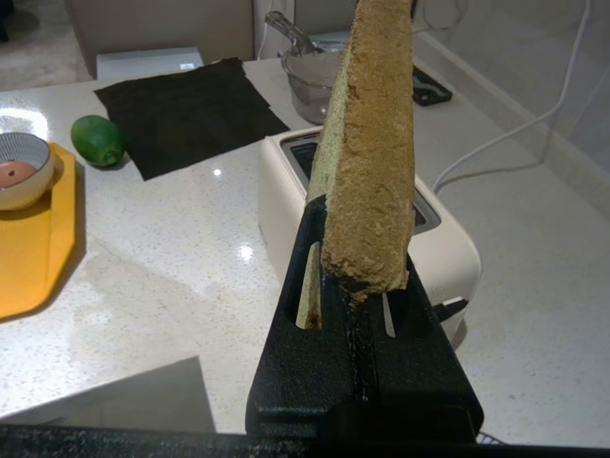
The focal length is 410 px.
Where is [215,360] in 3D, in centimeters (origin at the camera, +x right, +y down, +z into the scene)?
(-8.9, 13.1, 41.0)

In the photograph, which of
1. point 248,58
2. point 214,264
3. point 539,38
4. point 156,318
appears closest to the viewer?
point 156,318

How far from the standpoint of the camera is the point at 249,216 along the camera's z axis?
21.26 inches

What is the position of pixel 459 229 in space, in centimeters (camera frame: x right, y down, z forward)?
(12.2, 0.0, 32.2)

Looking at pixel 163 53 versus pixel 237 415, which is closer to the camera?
pixel 237 415

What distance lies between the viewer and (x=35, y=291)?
0.448 meters

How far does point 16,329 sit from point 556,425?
54.1 centimetres

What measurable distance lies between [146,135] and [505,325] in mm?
569

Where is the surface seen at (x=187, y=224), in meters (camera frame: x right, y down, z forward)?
(-0.151, -0.006, 0.525)

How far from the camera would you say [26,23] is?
2.789 m

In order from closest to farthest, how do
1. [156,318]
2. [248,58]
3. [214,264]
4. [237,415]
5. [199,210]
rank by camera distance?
[237,415] < [156,318] < [214,264] < [199,210] < [248,58]

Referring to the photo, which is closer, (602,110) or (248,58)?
(602,110)

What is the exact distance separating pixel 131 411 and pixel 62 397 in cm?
6.4

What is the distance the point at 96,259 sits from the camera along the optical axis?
481 mm

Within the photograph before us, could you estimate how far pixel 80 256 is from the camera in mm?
482

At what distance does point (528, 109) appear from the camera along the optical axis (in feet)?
2.187

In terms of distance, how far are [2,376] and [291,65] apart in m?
0.561

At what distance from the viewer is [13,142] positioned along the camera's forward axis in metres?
0.535

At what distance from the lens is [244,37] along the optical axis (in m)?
2.189

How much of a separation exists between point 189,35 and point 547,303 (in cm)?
212.6

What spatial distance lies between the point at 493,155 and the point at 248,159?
1.285 feet

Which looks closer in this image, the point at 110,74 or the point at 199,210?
the point at 199,210

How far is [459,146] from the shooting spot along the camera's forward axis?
2.209 feet
